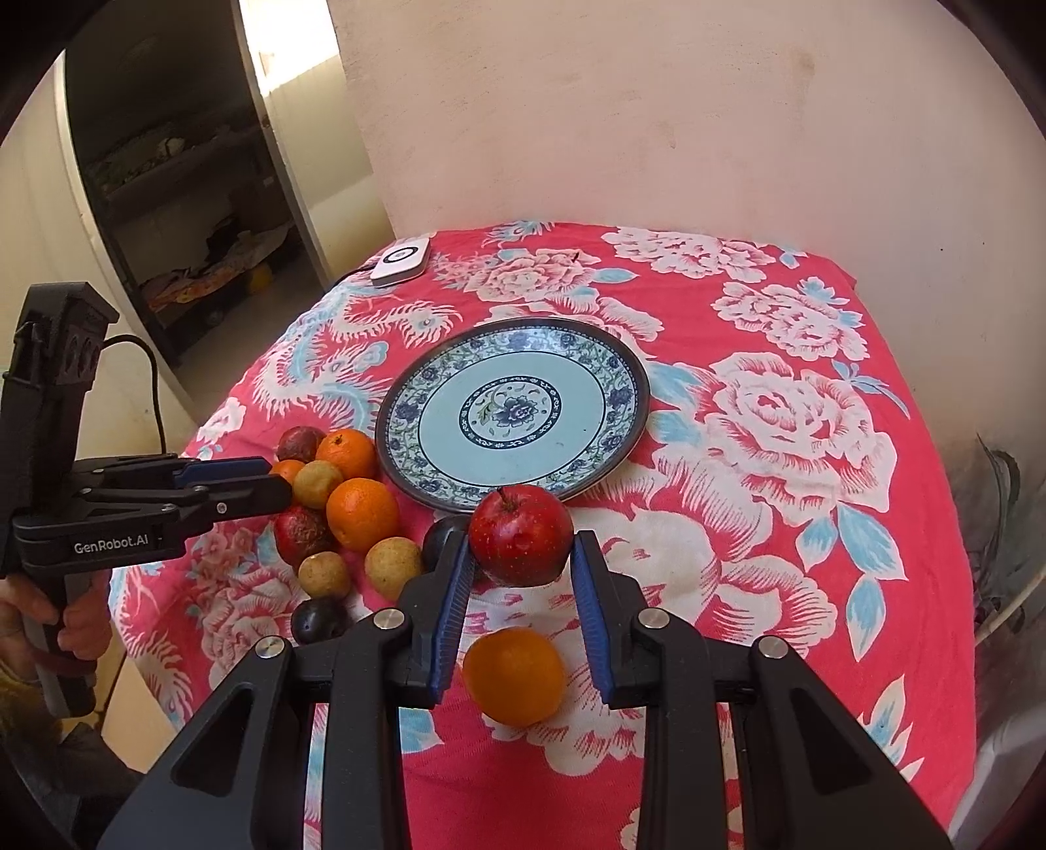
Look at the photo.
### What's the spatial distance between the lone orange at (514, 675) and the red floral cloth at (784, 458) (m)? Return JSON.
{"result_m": 0.159}

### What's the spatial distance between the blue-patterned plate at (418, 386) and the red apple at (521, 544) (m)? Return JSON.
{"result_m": 0.163}

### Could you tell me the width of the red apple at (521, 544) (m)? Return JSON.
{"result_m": 0.030}

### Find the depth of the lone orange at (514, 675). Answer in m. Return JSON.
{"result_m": 0.110}

